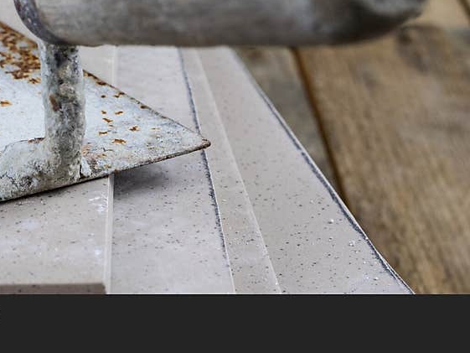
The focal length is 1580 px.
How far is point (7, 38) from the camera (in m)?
0.619
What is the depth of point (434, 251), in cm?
73.5
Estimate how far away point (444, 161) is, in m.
0.815
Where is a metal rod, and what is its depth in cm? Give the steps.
Pixel: (63, 108)
Endpoints: (58, 46), (69, 177)
Span in pixels = √((69 - 58)² + (177 - 46)²) = 131 px
True span ≈ 4.2 cm
Depth = focal length × true span / span in pixels = 1580 × 4.2 / 131 = 50.7 cm
